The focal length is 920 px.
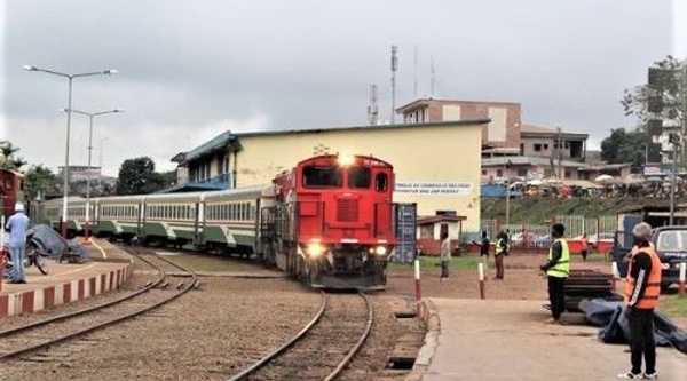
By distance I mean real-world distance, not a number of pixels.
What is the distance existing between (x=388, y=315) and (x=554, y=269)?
4949mm

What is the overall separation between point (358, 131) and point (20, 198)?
2328 centimetres

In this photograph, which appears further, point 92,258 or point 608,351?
point 92,258

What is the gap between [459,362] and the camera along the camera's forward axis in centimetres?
1002

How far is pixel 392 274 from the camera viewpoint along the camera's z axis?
32594 mm

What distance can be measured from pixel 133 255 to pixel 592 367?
33.2 m

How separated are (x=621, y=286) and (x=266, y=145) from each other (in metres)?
35.2

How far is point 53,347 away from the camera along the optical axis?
12.1m

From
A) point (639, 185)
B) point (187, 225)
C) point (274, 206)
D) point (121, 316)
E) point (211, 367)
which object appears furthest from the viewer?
point (639, 185)

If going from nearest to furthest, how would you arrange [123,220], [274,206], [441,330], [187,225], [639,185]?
1. [441,330]
2. [274,206]
3. [187,225]
4. [123,220]
5. [639,185]

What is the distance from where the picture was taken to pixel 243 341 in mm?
13250

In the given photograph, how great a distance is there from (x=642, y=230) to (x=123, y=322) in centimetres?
911

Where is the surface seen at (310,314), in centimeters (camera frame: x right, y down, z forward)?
(-62, 235, 1752)

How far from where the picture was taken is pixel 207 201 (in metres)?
41.3

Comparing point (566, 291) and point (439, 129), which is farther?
point (439, 129)

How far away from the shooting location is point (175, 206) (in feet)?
152

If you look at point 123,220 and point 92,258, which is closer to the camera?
point 92,258

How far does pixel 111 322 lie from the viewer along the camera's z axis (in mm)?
14961

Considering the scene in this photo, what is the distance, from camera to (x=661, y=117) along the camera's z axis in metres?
33.8

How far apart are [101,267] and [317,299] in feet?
28.9

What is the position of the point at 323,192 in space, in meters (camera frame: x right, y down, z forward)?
(-0.50, 0.06, 23.11)

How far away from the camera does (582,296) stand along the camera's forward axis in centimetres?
1434

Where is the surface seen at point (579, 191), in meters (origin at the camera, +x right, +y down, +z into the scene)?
(19.42, 0.09, 75.81)
